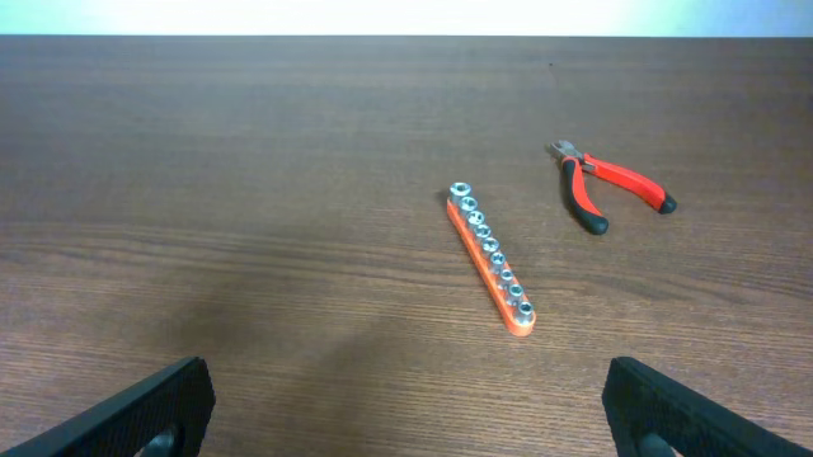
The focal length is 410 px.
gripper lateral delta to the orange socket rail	Right 7 cm
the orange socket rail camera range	24 cm
